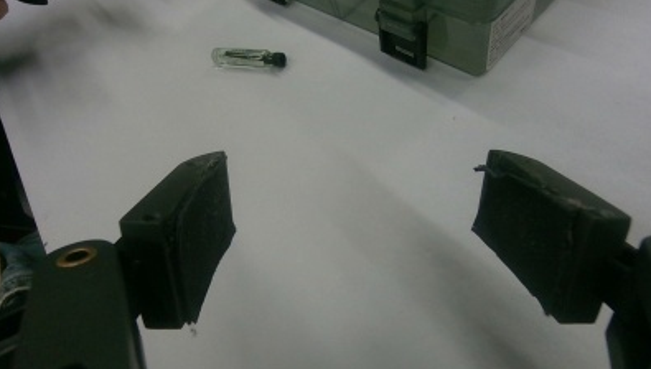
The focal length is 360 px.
### For this photo, is the spot at (266, 73) or the spot at (529, 129) closer to the camera?
spot at (529, 129)

### How far is the spot at (628, 83) located from the spot at (440, 272), in inches? Round it. Number only.
4

### Between the spot at (440, 272) and the spot at (276, 200), what's closest to the camera?
spot at (440, 272)

### Would the spot at (628, 83) be farther from the viewpoint than the spot at (149, 15)? (yes/no)
no

### Is the spot at (200, 210) more distant from the camera than 6 in? (yes/no)
no

### how far is the spot at (149, 15) from the spot at (529, 129) in real life
[inches] Round it. Number only.
12

